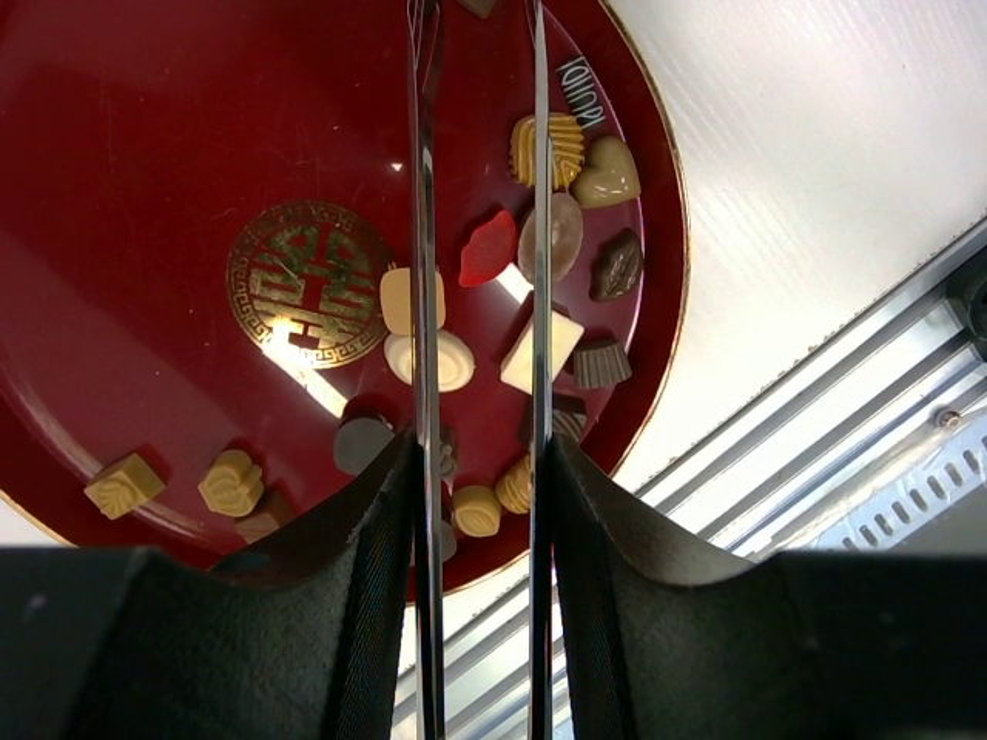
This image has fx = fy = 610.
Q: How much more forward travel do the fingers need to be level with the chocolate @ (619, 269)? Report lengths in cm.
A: 11.1
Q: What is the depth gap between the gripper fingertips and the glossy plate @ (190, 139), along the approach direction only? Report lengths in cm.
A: 13.3
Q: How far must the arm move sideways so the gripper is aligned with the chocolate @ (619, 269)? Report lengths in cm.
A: 5.5 to the right
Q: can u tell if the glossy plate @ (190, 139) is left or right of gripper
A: left
